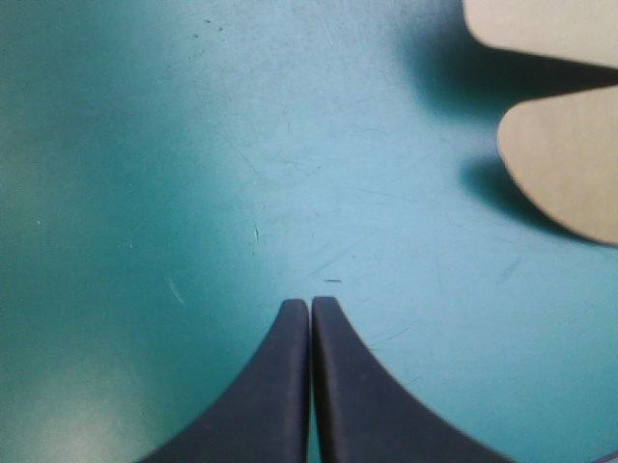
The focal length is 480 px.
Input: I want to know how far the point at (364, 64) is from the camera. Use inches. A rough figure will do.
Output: approx. 12 inches
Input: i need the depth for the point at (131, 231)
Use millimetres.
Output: approx. 269 millimetres
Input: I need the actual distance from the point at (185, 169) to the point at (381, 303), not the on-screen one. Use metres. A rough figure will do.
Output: approx. 0.14 metres
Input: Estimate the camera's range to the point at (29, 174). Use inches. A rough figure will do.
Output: approx. 11 inches
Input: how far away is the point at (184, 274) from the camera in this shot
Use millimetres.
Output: approx. 264 millimetres
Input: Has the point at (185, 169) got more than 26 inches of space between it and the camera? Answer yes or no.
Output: no
